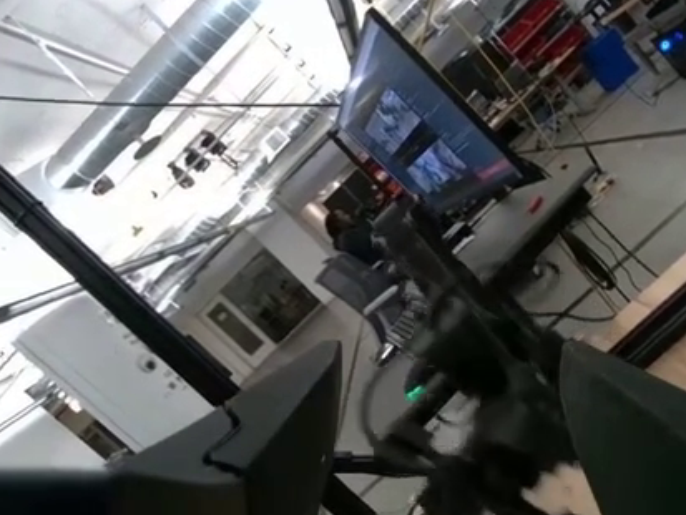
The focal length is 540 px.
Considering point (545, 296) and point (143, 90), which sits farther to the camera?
point (143, 90)

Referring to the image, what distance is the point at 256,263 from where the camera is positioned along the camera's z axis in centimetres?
514.6

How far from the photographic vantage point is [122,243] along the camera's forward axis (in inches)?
193.81

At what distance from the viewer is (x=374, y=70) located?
1176 mm

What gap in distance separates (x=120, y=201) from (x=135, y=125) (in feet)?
3.68

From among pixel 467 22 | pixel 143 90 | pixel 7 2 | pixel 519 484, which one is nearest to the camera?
pixel 519 484

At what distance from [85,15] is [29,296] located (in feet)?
6.09

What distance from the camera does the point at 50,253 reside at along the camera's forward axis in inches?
30.01

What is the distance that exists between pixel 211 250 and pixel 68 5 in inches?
97.61

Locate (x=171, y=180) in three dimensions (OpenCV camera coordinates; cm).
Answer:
(-151.6, -68.9, 503.3)

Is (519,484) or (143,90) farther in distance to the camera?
(143,90)

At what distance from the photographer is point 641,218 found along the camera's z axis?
310.6 centimetres

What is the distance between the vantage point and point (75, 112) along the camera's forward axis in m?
3.78

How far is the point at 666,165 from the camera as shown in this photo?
3381 mm

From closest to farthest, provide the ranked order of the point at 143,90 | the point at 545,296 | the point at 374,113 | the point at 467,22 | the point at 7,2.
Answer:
the point at 374,113
the point at 7,2
the point at 545,296
the point at 143,90
the point at 467,22

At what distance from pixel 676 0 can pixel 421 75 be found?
4.46m

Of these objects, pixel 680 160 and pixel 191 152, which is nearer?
pixel 680 160

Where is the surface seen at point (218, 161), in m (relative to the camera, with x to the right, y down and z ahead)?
(-1.118, -0.868, 5.079)

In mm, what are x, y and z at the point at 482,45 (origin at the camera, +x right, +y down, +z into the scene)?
(1271, -1922, 4814)

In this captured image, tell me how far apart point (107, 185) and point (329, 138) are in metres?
1.98

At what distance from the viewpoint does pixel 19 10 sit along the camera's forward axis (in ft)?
9.56

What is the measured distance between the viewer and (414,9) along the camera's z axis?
4.76 metres

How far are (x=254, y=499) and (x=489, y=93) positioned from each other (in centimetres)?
529.7
